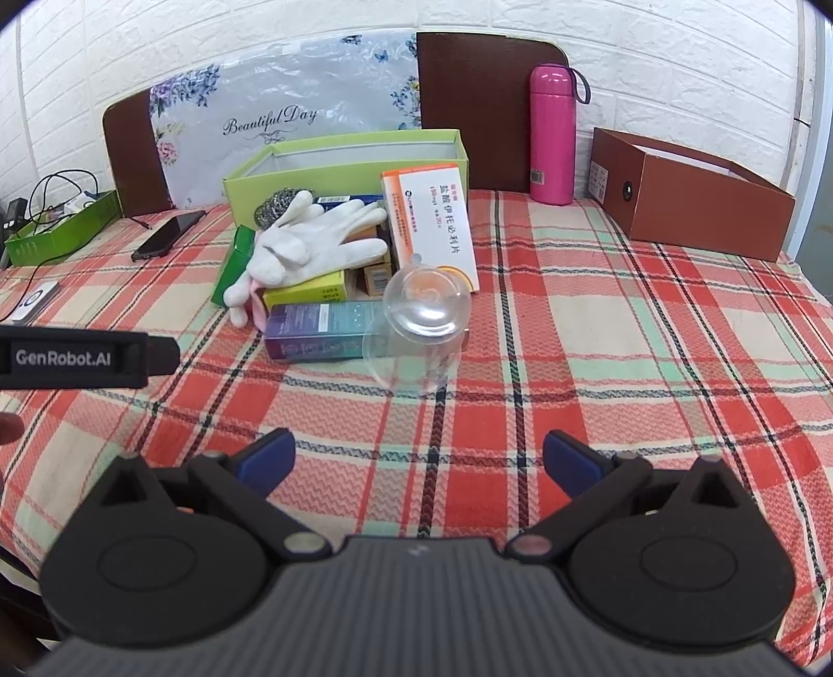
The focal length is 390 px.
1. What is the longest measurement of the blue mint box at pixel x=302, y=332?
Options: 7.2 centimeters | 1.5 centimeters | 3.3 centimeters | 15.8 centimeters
7.2 centimeters
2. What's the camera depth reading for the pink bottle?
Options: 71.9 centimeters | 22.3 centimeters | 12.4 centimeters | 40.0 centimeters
40.0 centimeters
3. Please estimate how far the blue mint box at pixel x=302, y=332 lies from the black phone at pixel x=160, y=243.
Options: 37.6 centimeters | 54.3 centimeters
37.6 centimeters
